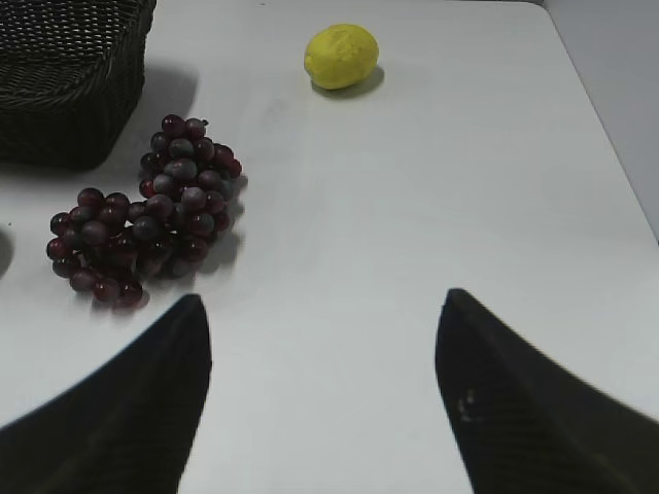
Measured against the claw, the grape at [143, 212] lies left.
Measured from the camera, the grape at [143, 212] is 38.2 cm away.
